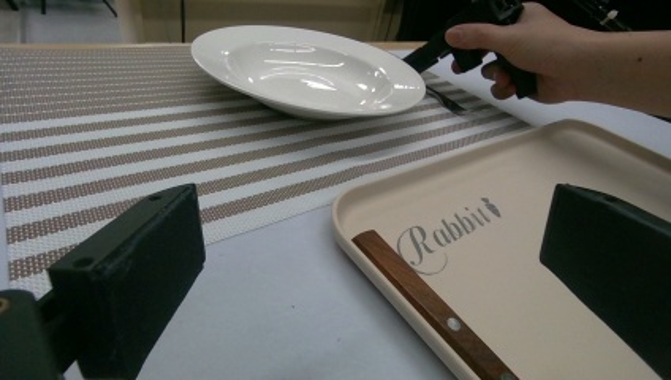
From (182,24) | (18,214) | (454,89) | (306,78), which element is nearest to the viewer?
(18,214)

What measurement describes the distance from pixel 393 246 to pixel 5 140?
23.9 centimetres

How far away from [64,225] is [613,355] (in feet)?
0.90

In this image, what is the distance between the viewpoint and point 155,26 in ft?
4.32

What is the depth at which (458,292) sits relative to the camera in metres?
0.18

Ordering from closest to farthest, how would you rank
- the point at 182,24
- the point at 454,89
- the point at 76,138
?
the point at 76,138 → the point at 454,89 → the point at 182,24

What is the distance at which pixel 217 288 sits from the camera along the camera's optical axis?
0.15 meters

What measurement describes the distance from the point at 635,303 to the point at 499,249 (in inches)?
5.56

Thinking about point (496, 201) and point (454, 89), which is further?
point (454, 89)

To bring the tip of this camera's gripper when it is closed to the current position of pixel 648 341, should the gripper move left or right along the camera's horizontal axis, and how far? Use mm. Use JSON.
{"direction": "right", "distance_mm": 55}

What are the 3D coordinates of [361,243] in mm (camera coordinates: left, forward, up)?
(-13, 174, -27)

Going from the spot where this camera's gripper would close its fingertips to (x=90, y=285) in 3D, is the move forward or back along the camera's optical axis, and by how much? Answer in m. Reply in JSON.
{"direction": "back", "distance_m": 0.057}

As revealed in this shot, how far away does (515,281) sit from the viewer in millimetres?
191

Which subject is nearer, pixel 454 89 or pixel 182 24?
pixel 454 89

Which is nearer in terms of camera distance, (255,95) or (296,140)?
(255,95)

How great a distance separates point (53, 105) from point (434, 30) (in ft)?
5.29

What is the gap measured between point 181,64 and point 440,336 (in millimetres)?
343

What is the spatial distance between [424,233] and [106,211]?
0.577ft

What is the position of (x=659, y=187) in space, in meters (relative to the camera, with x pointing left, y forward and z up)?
(-0.301, 0.318, 0.002)

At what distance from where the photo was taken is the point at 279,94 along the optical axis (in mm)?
317

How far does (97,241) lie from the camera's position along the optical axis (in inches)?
2.47

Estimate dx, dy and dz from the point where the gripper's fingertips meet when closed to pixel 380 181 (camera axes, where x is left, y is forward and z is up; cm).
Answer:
(-1.9, 11.1, 0.8)

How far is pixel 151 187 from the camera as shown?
0.20 meters

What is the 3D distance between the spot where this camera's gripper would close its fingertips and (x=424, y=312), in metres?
0.07

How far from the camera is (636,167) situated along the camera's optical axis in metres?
0.35

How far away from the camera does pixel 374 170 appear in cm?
25.6

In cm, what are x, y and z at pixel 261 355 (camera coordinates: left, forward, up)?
(2.9, 13.6, -6.5)
